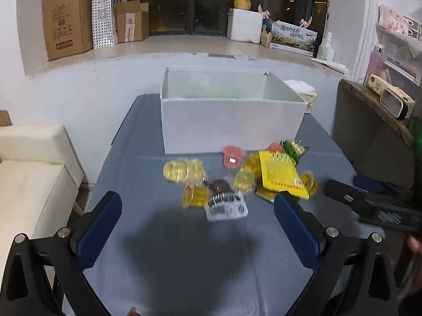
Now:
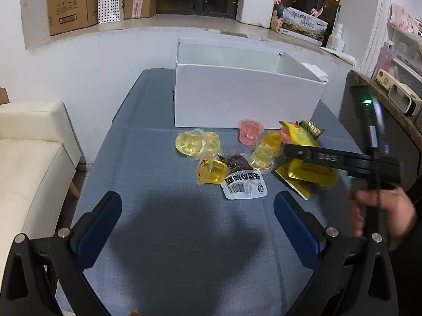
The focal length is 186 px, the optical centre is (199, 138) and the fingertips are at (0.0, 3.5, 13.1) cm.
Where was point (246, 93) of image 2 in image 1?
[227, 120]
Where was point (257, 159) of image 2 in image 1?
[239, 181]
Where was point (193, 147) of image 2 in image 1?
[179, 174]
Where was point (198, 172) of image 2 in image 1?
[184, 196]
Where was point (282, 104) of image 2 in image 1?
[265, 126]
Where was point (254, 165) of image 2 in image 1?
[236, 187]
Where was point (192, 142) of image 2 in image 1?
[178, 170]
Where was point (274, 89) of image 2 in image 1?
[254, 115]
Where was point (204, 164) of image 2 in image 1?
[188, 189]
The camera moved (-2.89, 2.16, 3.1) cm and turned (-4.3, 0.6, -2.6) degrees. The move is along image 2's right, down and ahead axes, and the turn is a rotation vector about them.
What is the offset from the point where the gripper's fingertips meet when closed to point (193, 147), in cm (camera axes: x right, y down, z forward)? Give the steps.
In image 1: (179, 174)
Lens distortion: small
Corrected for the turn = (179, 174) rotated by (4.3, -0.6, 2.6) degrees = (176, 159)
Shift in x = 176 − 193 = -17 px
Pixels from centre = 176 − 199 = -23 px
Depth = (focal length × move right − pixels from centre × move ahead) / shift = (186 × (-2.89) − (-23) × 3.1) / (-17) = (-537.54 − (-71.3)) / (-17) = -466.24 / (-17) = 27.4 cm
Right of the camera = (x − centre x) × depth / focal length = (193 − 199) × 27.4 / 186 = -0.9 cm
Down from the camera = (y − centre y) × depth / focal length = (147 − 138) × 27.4 / 186 = 1.3 cm
Offset = (right, down, depth) − fingertips = (-0.9, 1.3, 27.4) − (0.0, 3.5, 13.1) = (-0.9, -2.2, 14.3) cm
Is that point where the fingertips would close? no
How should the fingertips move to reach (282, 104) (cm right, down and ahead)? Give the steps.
In image 1: (265, 126)
Lens distortion: too large to triangulate
Depth ≈ 31.4 cm
Right of the camera ≈ 15.4 cm
Down from the camera ≈ -6.3 cm
Offset = (right, down, depth) − fingertips = (15.4, -6.3, 31.4) − (0.0, 3.5, 13.1) = (15.4, -9.8, 18.3) cm
Is that point where the fingertips would close? no
